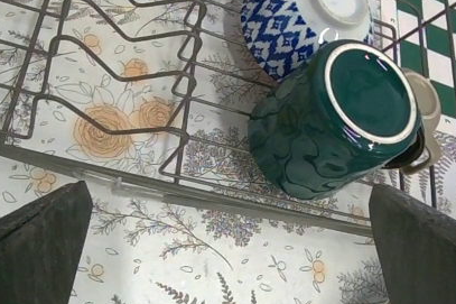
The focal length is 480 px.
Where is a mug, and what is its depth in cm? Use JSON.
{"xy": [334, 123], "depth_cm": 28.0}
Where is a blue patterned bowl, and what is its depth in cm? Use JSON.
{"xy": [305, 10], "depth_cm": 35.6}
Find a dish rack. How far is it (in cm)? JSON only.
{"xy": [225, 187], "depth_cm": 33.7}
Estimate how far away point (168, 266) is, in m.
0.320
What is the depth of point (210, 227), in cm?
34.2
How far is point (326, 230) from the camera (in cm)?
38.0
